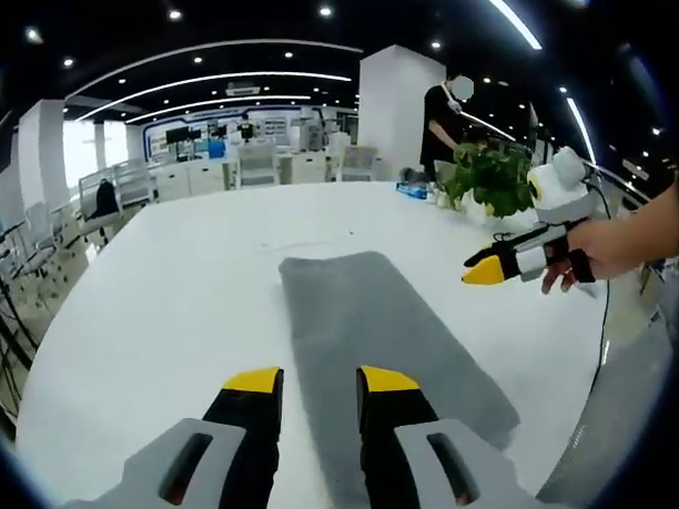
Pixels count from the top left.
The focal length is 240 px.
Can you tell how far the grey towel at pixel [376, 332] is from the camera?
Estimated at 28.6 cm.
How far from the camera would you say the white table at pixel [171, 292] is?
That's 31.1 cm.
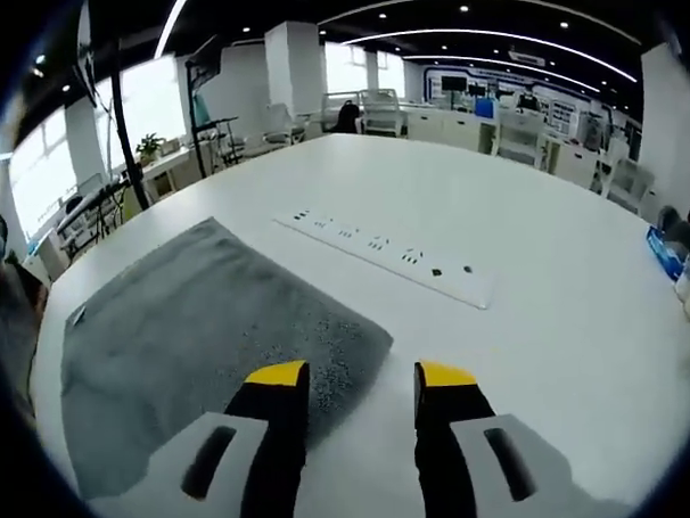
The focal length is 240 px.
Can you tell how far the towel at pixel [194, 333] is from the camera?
Estimated at 18.7 cm.
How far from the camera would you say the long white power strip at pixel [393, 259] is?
That's 24.8 cm.
